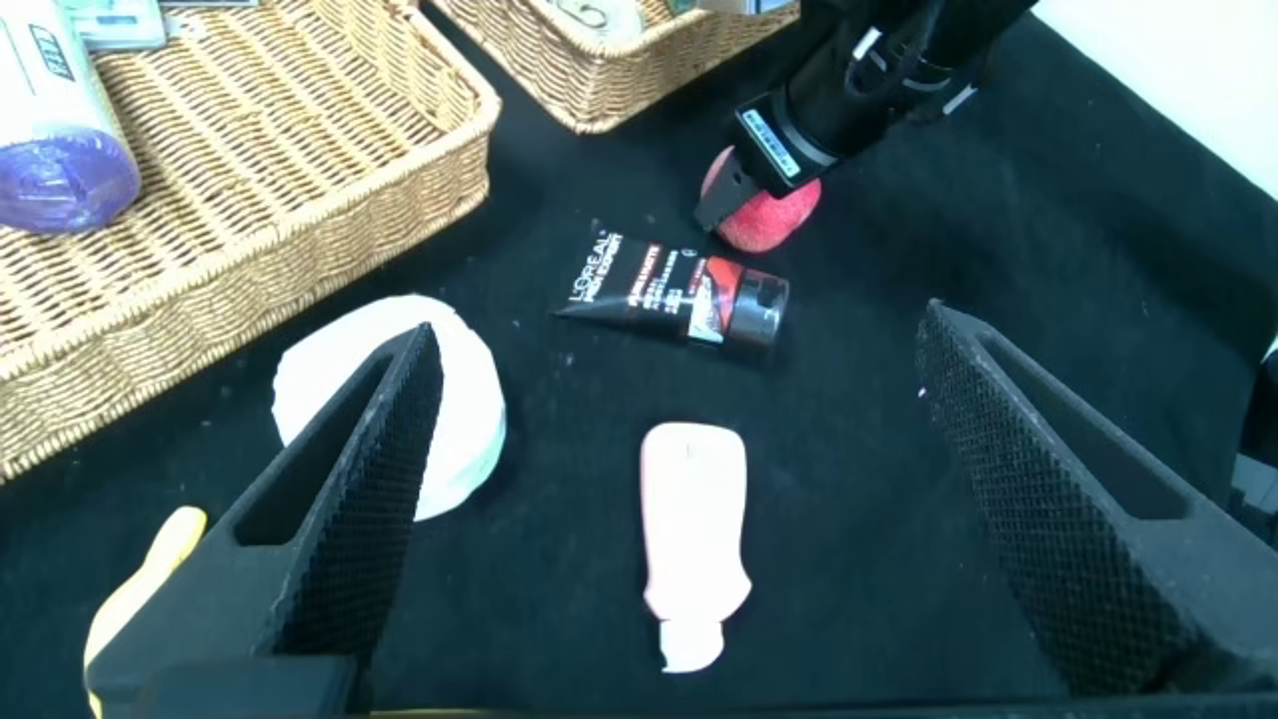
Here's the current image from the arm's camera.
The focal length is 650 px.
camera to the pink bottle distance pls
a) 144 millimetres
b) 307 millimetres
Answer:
b
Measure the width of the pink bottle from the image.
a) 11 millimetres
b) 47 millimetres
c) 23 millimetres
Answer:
b
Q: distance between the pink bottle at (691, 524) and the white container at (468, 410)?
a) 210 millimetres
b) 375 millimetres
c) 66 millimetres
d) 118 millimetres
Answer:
d
